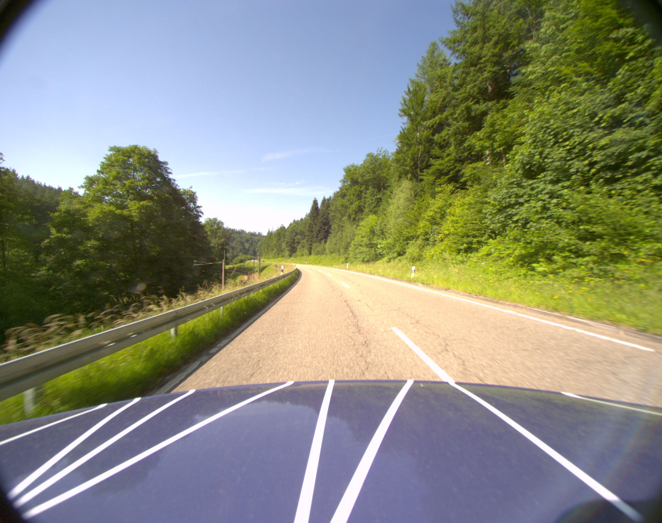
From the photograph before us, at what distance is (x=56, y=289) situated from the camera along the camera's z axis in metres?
26.0

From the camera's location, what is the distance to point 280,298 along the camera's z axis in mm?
10969

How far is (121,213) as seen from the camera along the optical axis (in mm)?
28568

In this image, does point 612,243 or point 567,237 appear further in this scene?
point 567,237

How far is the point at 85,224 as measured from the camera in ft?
91.5

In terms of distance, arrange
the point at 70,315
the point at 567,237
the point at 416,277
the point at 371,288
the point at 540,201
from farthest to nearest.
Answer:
the point at 70,315
the point at 416,277
the point at 371,288
the point at 540,201
the point at 567,237

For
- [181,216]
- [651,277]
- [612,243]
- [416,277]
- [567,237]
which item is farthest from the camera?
[181,216]

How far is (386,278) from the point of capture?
18.9 m

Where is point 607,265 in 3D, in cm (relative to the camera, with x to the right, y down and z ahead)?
(817, 5, 690)

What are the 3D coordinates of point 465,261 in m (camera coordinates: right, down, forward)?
(7.67, -0.14, 13.33)

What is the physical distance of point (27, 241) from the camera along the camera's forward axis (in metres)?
31.8

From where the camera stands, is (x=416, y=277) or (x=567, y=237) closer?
(x=567, y=237)

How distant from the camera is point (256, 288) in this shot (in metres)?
9.00

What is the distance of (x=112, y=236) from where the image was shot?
1207 inches

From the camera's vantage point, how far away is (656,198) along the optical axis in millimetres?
6538

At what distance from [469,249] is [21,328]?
36101 millimetres

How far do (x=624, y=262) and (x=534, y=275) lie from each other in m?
2.27

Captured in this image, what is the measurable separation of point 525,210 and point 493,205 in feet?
12.4

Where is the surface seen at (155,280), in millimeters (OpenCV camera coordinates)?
(-25790, 2403, 33943)

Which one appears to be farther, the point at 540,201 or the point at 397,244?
the point at 397,244

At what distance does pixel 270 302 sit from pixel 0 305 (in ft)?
86.3

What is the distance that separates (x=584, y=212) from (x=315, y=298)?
9.61 m

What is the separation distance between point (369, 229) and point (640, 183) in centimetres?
2990
